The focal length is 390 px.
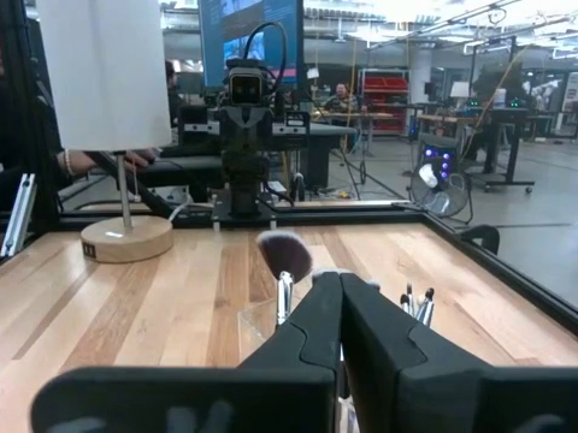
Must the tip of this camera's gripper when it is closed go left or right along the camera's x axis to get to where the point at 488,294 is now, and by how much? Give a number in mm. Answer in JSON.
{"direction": "right", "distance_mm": 253}

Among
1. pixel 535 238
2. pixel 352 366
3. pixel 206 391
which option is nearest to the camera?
pixel 206 391

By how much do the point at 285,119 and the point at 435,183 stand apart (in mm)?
3178

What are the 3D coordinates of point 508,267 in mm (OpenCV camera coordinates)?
(320, 75, 557)

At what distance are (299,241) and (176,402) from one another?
1.053ft

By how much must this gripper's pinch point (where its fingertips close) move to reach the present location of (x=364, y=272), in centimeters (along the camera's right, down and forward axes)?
(9.8, 6.4, 46.7)

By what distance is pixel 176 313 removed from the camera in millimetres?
463

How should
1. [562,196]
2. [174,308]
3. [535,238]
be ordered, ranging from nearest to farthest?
[174,308], [535,238], [562,196]

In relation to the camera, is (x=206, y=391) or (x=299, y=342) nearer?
(x=206, y=391)

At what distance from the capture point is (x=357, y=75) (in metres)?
4.448

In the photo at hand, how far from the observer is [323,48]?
14.494 feet

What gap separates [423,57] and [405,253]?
4567mm

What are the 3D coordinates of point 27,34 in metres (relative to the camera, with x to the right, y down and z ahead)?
(-0.419, -0.292, 0.635)

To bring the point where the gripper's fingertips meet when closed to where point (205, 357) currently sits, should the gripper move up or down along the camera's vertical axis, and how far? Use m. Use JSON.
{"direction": "down", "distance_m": 0.120}

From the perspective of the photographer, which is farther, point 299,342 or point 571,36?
point 571,36

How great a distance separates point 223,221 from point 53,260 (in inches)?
10.95

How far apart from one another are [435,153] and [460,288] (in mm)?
3499

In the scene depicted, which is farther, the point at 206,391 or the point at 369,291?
the point at 369,291

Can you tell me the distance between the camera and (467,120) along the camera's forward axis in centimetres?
437.2

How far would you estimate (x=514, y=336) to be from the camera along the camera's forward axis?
1.378ft

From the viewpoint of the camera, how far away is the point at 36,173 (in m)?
0.690

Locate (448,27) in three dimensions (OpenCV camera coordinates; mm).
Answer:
(1845, -2192, 4443)

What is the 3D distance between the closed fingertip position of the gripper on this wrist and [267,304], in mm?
384

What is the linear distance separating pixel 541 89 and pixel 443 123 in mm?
1252

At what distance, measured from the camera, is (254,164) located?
2.363ft

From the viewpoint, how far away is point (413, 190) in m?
3.621

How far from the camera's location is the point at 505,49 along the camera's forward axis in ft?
14.429
